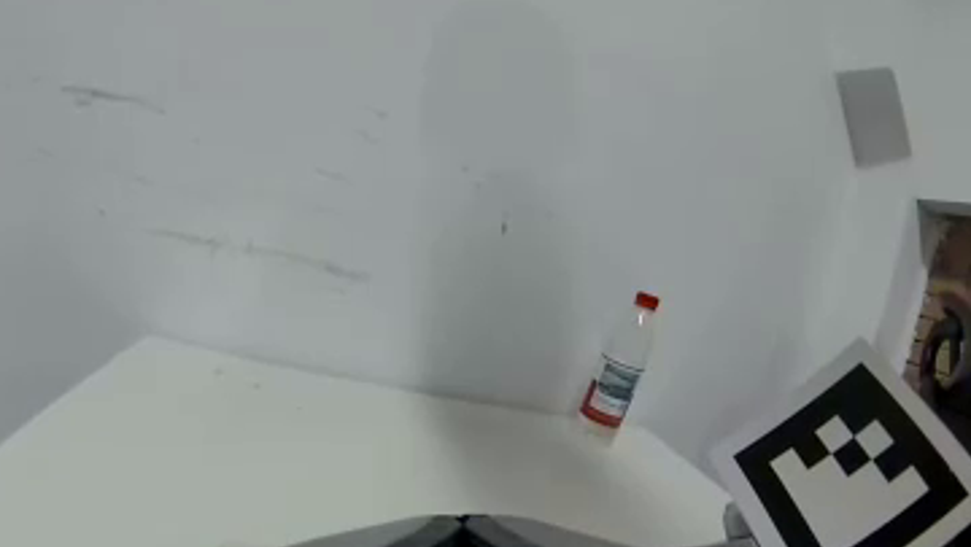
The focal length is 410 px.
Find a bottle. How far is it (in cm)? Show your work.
Position in the image: (624, 362)
Opposite edges: (597, 426), (648, 295)
Apparent span = √((648 - 597)² + (426 - 295)²) = 141 px
Real span ≈ 20.0 cm
Depth = focal length × real span / apparent span = 410 × 20.0 / 141 = 58.2 cm
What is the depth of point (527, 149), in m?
0.558
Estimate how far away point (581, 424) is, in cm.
57.8
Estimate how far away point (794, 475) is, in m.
0.096
